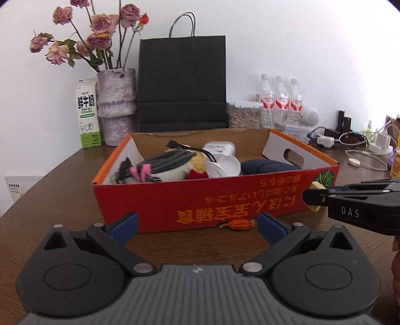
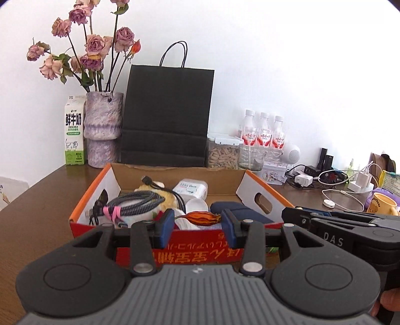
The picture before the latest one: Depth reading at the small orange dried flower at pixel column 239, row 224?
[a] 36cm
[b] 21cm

b

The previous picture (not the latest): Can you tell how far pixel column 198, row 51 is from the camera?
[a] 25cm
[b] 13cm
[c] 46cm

c

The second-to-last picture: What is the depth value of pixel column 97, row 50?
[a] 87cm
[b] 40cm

b

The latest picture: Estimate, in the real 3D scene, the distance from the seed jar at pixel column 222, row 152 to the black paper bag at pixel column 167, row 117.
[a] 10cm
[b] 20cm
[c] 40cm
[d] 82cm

b

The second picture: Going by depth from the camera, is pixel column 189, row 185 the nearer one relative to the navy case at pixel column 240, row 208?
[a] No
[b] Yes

a

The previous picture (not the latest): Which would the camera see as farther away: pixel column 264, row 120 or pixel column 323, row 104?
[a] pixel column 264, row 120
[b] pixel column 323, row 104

b

